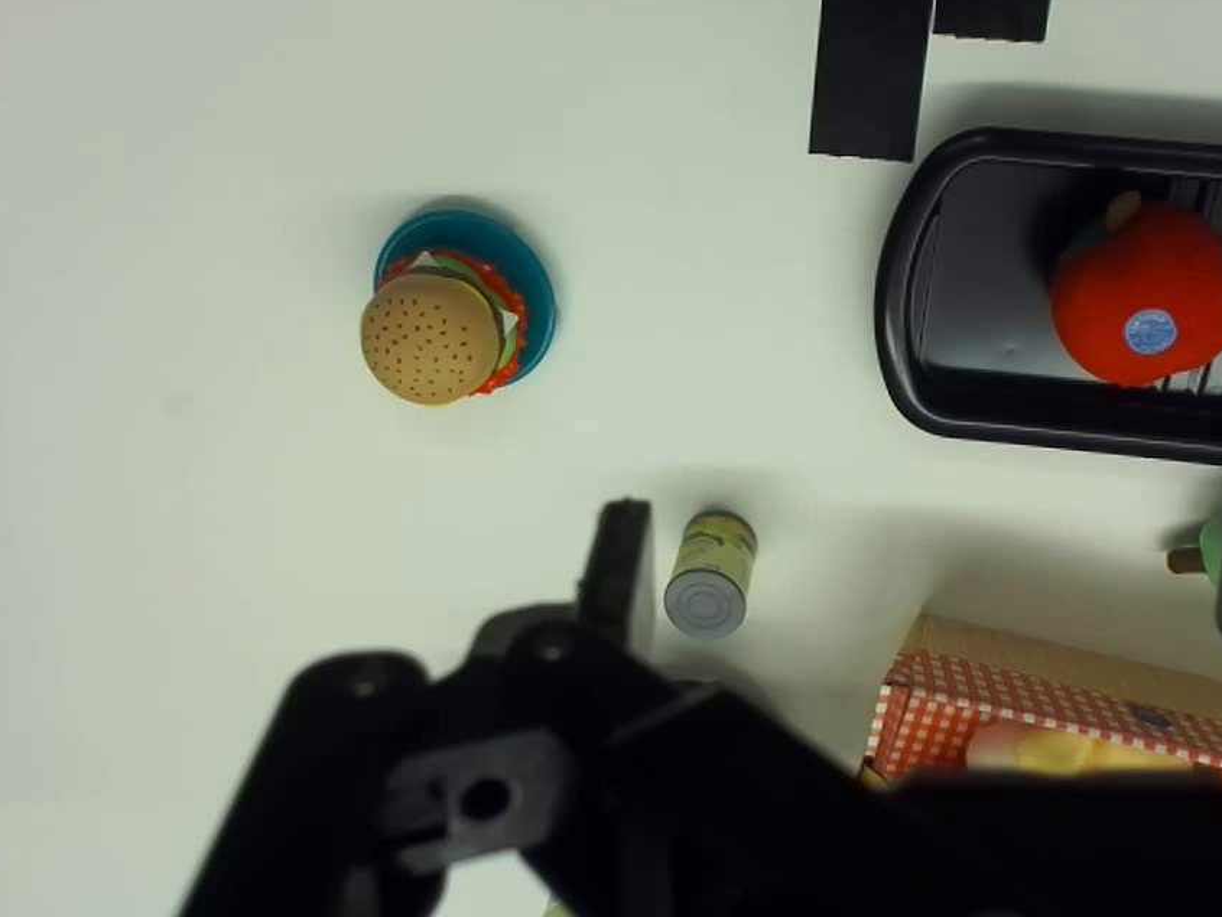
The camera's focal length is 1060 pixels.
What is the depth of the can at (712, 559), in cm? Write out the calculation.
Real size ≈ 7.3 cm
Edges: (699, 638), (721, 510)
Apparent size = √((721 − 699)² + (638 − 510)²) = 130 px
Distance = focal length × real size ÷ apparent size = 1060 × 7.3 ÷ 130 = 59.5 cm
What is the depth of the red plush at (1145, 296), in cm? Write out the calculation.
Real size ≈ 6.8 cm
Edges: (1106, 238), (1193, 367)
Apparent size = √((1193 − 1106)² + (367 − 238)²) = 156 px
Distance = focal length × real size ÷ apparent size = 1060 × 6.8 ÷ 156 = 46.2 cm
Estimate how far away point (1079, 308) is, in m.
0.47
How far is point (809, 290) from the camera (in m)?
0.54
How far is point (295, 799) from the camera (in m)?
0.09
